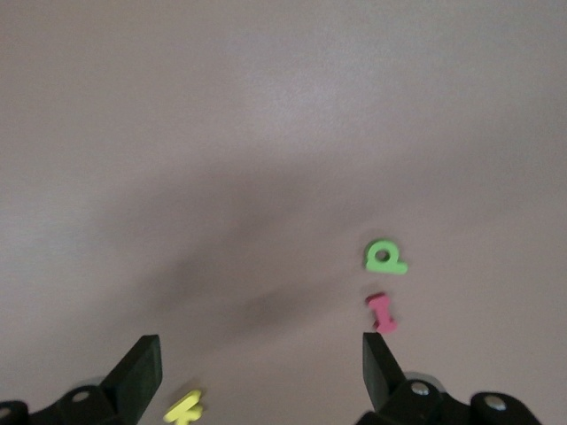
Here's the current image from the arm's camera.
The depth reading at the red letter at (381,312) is 10.5 inches.
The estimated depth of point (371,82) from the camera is 9.4 inches.
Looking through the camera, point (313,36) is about 9.2 inches away.
